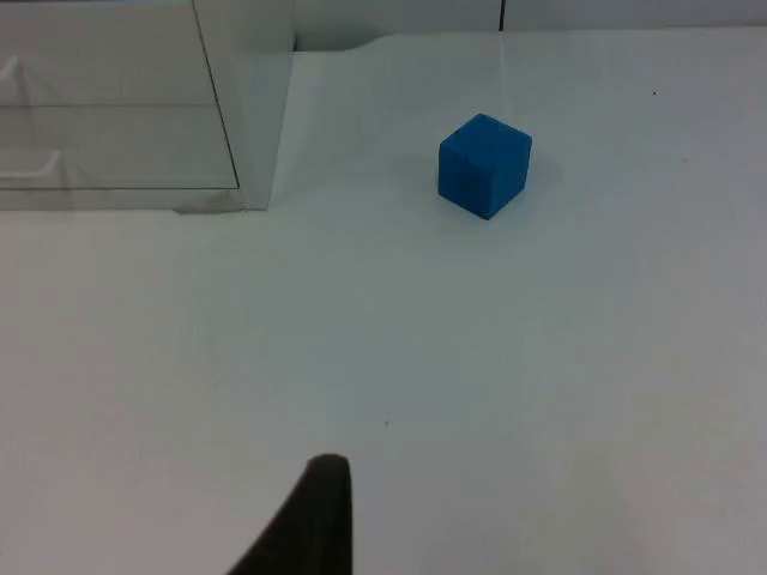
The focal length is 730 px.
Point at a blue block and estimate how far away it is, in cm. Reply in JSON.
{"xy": [485, 156], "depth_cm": 53.0}
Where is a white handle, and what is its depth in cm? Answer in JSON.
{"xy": [52, 162], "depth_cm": 54.1}
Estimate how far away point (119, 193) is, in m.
0.56
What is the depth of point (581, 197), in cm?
57.4
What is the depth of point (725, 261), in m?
0.53
